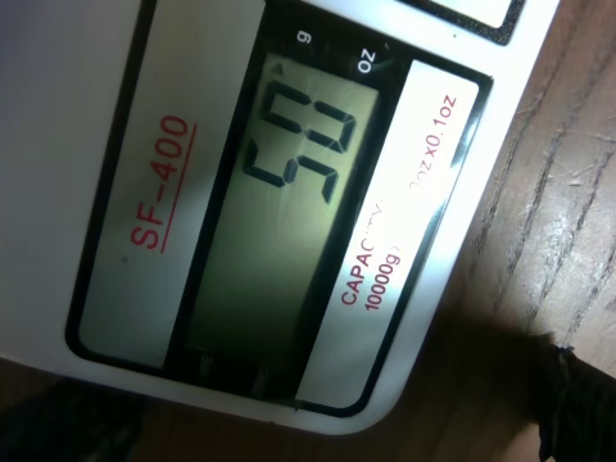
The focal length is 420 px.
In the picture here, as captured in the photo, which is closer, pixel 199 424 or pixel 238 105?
pixel 238 105

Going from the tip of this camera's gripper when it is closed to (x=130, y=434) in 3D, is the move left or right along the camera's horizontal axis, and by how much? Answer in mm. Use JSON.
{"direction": "left", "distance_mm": 48}

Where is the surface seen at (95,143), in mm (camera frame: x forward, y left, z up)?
(71, 34, 14)

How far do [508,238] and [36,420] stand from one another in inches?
3.65

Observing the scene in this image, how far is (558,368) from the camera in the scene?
0.09 meters

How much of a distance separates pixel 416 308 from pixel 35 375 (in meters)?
0.08

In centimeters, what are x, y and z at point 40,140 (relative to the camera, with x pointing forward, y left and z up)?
(7.1, 4.3, 1.5)

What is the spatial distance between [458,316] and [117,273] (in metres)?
0.07

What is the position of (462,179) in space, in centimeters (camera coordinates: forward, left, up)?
(7.3, -2.8, 0.9)

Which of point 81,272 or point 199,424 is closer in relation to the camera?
point 81,272

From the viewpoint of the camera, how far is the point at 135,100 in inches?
2.74

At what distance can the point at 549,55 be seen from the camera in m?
0.08

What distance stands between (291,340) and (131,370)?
30mm

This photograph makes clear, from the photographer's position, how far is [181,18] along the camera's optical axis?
0.220 feet

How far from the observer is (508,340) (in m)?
0.09

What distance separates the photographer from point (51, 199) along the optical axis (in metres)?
0.07

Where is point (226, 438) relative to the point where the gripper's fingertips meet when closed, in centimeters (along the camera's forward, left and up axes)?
(0.4, 2.6, -1.5)

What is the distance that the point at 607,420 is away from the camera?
7.0 centimetres

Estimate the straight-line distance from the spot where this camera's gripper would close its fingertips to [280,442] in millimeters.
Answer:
21

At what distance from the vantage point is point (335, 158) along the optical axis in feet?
0.24

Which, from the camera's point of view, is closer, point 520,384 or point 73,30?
point 73,30

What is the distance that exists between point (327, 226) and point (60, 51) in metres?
0.05

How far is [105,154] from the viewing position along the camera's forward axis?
0.07 m

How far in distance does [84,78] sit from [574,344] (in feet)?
0.36
